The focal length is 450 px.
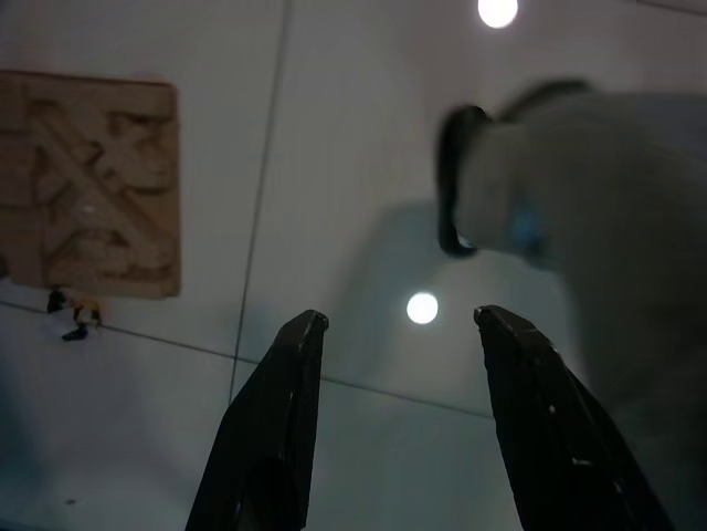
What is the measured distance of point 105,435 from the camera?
0.790 m

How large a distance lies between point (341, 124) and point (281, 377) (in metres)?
0.529

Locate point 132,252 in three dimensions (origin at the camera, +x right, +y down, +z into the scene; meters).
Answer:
(-0.315, -0.011, 0.620)

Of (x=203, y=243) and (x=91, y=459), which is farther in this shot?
(x=91, y=459)

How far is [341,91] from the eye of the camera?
1.839ft

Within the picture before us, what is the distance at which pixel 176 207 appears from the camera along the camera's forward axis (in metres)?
0.611

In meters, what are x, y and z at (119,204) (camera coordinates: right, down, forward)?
(-0.320, -0.076, 0.598)

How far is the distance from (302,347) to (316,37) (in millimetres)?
542

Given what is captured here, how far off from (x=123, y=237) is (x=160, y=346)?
18.8 centimetres

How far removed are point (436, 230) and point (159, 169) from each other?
1.244ft

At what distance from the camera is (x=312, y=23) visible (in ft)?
1.776

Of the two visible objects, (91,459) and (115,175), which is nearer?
(115,175)

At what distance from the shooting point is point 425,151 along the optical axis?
0.571 m

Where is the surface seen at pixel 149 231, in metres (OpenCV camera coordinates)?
(-0.287, -0.040, 0.613)

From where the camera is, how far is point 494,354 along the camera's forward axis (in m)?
0.099

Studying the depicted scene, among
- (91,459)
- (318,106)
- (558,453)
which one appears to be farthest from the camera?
(91,459)

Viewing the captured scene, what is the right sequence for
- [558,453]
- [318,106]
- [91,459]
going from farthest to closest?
[91,459]
[318,106]
[558,453]

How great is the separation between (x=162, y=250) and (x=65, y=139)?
0.185 m

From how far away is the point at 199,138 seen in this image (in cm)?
58.9

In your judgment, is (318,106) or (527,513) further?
(318,106)

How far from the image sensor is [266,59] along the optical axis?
21.90 inches

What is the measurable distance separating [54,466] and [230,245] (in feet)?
1.947

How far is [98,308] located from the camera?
681 millimetres
